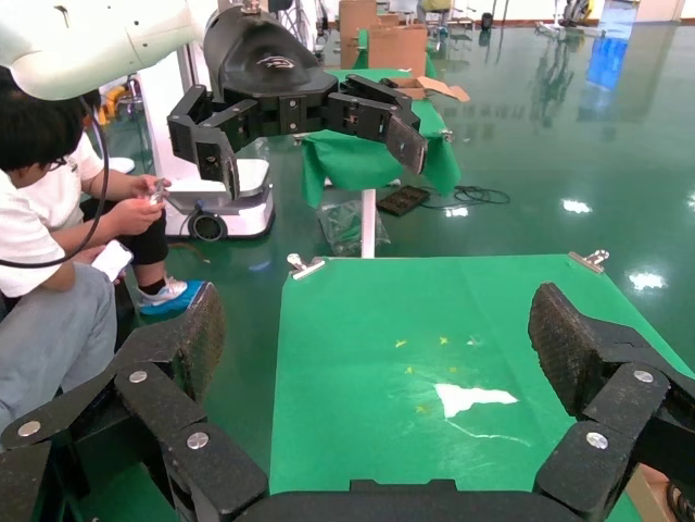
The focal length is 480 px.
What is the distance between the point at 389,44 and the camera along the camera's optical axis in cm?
245.2

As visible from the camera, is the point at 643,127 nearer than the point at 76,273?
No

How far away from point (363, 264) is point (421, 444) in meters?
0.392

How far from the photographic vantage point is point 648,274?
1.942m

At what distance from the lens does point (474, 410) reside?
0.606 m

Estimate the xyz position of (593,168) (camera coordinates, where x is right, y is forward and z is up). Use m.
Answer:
(1.446, 2.790, 0.546)

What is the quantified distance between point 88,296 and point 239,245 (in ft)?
4.150

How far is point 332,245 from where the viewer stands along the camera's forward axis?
6.989 feet

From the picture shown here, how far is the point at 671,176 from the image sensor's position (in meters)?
2.699

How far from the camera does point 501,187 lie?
260.1 cm

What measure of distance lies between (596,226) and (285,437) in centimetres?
213.8

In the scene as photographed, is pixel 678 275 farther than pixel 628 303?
Yes

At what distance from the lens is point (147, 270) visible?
155.8cm

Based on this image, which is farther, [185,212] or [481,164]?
[481,164]

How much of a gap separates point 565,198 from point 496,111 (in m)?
1.370

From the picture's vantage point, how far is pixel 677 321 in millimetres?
1709

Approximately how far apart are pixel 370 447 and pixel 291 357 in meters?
0.184

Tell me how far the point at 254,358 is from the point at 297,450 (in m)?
1.048

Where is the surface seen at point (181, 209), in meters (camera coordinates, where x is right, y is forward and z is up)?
(-0.732, 2.085, 0.227)

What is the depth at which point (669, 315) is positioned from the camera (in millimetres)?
1732

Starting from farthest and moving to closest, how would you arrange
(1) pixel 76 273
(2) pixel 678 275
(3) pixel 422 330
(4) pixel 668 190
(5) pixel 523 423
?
(4) pixel 668 190 > (2) pixel 678 275 > (1) pixel 76 273 > (3) pixel 422 330 > (5) pixel 523 423

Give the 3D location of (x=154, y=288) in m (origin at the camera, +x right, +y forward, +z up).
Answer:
(-0.673, 1.643, -0.097)

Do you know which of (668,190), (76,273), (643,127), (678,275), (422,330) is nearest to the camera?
(422,330)
